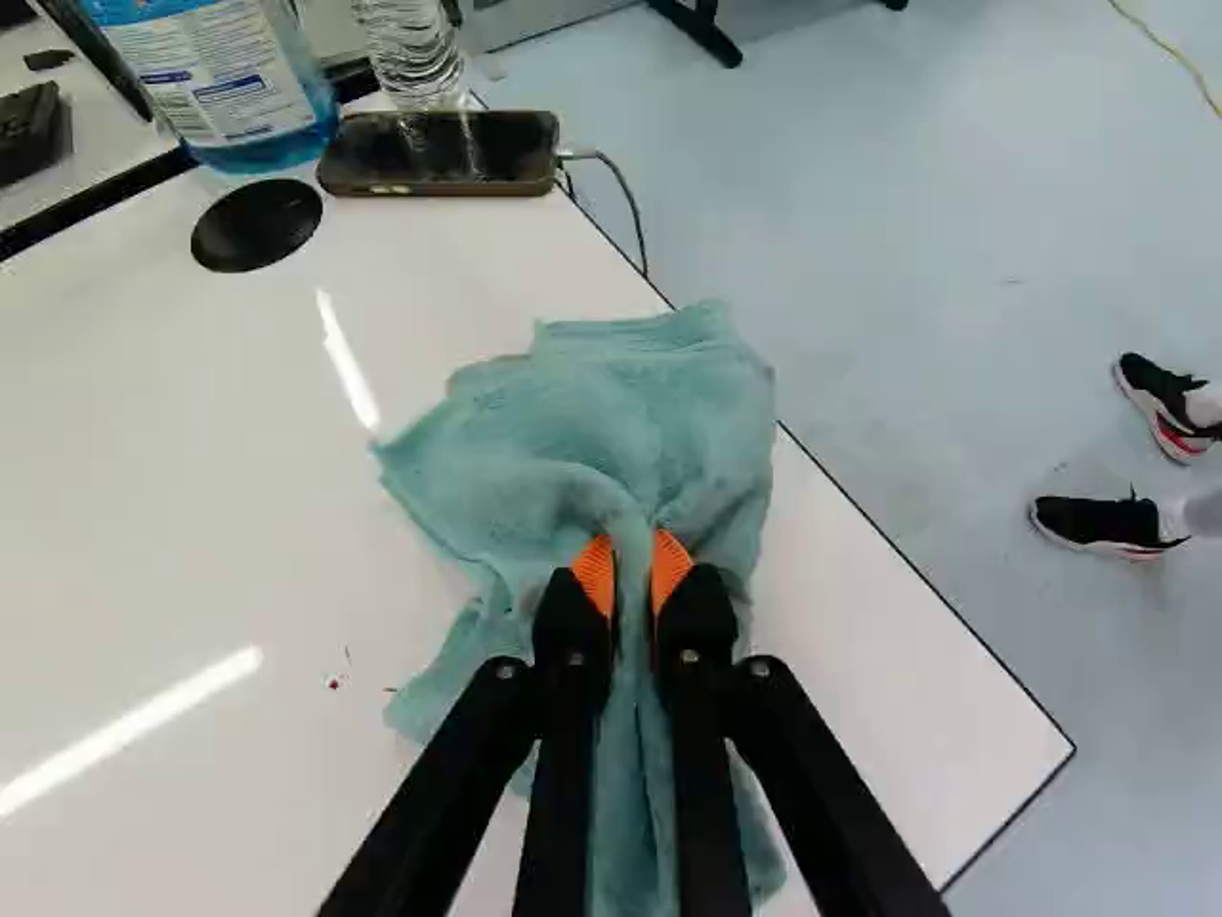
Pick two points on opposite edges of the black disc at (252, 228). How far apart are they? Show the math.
True span: about 9.0 cm
Edges: (197, 259), (317, 192)
Apparent span = sqrt((317 - 197)^2 + (259 - 192)^2) = 137 px
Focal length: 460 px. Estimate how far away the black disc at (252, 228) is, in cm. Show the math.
Depth = focal length * true span / apparent span = 460 * 9.0 / 137 = 30.2 cm
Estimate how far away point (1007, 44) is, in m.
1.805
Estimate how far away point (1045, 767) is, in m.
0.180
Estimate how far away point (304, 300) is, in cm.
28.1
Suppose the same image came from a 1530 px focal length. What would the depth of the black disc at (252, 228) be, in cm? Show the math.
Depth = focal length * true span / apparent span = 1530 * 9.0 / 137 = 100.5 cm
